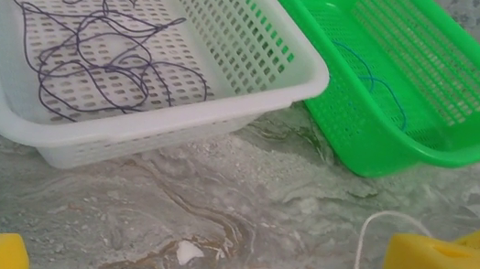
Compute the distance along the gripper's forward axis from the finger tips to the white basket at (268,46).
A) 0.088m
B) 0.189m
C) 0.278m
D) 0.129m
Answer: C) 0.278m
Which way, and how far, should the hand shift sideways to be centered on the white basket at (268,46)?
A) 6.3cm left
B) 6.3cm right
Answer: B) 6.3cm right
